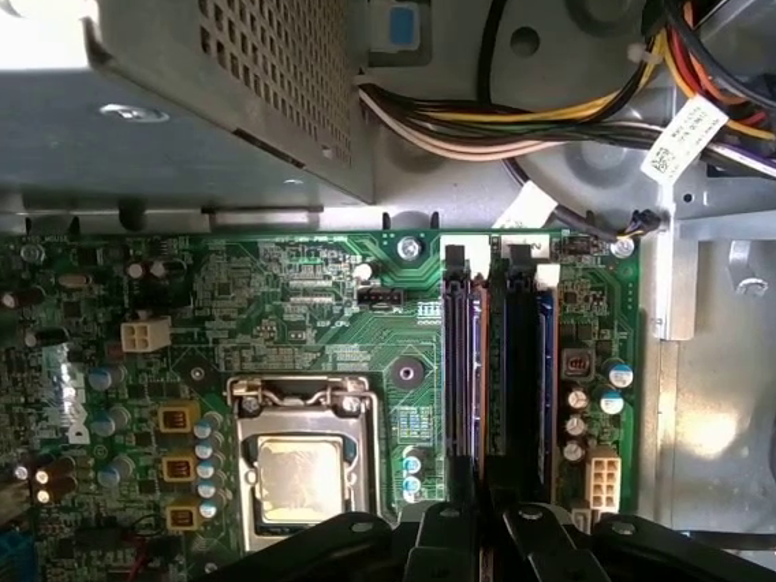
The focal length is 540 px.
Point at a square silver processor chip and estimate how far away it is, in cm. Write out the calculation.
Position in the image: (301, 489)
Opposite edges: (258, 480), (343, 480)
Apparent span = 343 - 258 = 85 px
Real span ≈ 3.0 cm
Depth = focal length × real span / apparent span = 540 × 3.0 / 85 = 19.1 cm
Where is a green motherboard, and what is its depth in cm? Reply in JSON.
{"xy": [152, 351], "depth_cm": 19.1}
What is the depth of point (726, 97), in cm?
15.2
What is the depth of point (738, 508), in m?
0.211
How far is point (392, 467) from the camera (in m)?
0.195
